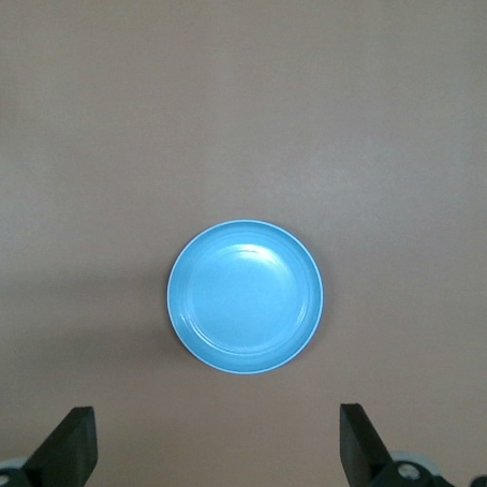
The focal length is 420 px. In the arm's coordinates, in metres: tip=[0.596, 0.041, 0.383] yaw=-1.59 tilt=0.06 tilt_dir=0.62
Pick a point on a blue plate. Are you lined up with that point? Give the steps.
Blue plate: at (245, 296)
Where the gripper would land: (246, 286)
Gap right in the picture ≈ -0.002 m
Gap up in the picture ≈ -0.014 m
Picture right, in the arm's axes = (cos(yaw), sin(yaw)) = (cos(-1.59), sin(-1.59)) = (-0.019, -1.000)
Picture up, in the arm's axes = (-sin(yaw), cos(yaw)) = (1.000, -0.019)
Move = gap right × picture right + gap up × picture up = -0.002 × (-0.019, -1.000) + (-0.014) × (1.000, -0.019) = (-0.014, 0.002) m
New position = tip + move = (0.596, 0.041) + (-0.014, 0.002) = (0.582, 0.043) m
Distance to move = √((-0.014)² + 0.002²) = 0.014 m
Lined up (within 0.02 m)? 0.014 < 0.02, so yes
